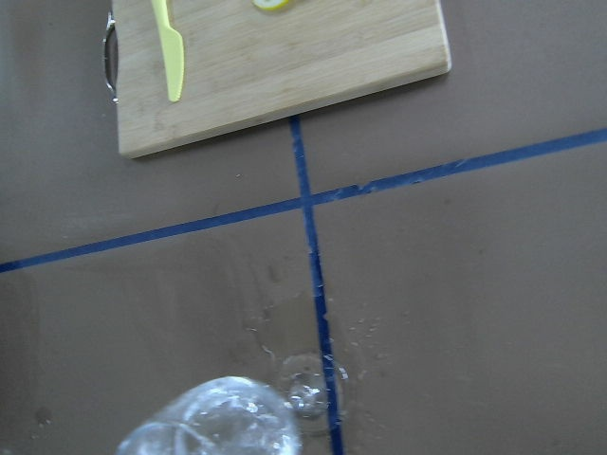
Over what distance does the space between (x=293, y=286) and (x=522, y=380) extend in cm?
19.5

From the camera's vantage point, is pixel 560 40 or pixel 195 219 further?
pixel 195 219

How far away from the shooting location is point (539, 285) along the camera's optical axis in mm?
331

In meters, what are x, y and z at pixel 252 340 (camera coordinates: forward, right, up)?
(0.400, -0.047, -0.105)

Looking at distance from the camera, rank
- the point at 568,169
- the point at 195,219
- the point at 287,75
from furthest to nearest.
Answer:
the point at 195,219 → the point at 287,75 → the point at 568,169

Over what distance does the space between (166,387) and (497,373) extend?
0.974 feet

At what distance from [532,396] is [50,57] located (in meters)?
0.616

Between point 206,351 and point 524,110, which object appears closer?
point 524,110

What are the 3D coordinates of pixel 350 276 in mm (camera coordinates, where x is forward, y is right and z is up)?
(379, 40, -43)

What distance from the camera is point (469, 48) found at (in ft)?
1.215

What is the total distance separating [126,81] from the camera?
0.464 metres

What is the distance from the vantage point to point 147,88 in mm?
454

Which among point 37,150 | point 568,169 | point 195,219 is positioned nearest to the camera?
point 568,169

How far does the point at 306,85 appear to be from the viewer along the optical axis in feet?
1.302

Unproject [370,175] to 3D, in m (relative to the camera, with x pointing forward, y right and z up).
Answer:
(0.384, 0.058, 0.044)

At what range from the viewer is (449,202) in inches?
14.17

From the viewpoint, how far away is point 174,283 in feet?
1.426

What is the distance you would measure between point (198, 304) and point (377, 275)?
0.176 m

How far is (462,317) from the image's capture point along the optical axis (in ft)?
1.135

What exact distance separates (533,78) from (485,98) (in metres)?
0.039

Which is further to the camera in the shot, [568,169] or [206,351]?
[206,351]

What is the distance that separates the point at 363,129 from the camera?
39.1 centimetres

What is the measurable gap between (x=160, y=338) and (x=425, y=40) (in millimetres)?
366
